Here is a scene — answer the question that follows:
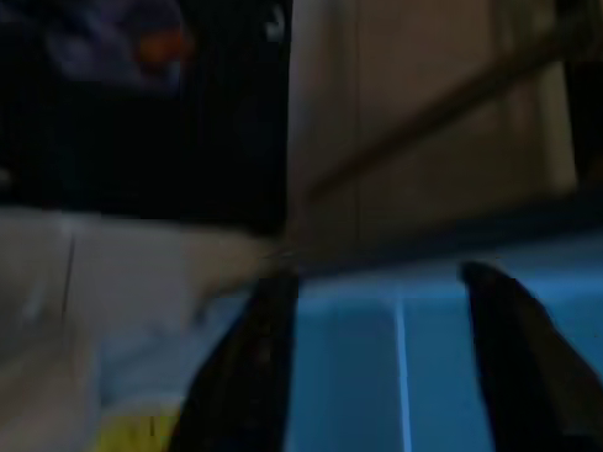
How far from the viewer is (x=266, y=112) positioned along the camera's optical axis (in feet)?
3.30

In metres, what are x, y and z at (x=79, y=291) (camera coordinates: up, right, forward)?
(-0.103, -0.353, 0.832)

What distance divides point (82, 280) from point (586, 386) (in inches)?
33.93

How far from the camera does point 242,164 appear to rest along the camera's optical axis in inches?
37.66

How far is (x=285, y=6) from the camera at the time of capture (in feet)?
3.53

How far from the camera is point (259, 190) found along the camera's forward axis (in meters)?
0.96

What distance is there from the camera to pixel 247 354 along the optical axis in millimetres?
83

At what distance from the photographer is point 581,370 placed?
0.241 feet

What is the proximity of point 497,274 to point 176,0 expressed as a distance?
40.30 inches

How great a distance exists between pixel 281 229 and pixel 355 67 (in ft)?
1.48

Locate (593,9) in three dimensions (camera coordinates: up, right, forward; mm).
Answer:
(247, 332, 528)

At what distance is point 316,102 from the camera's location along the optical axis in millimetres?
1072

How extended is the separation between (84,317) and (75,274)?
0.07 meters

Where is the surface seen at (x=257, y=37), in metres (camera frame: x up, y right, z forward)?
(0.396, -0.092, 1.031)

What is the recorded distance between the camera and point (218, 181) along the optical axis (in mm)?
934

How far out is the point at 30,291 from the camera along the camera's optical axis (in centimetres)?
81.0

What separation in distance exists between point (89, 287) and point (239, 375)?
830 mm

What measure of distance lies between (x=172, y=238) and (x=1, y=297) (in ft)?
0.86
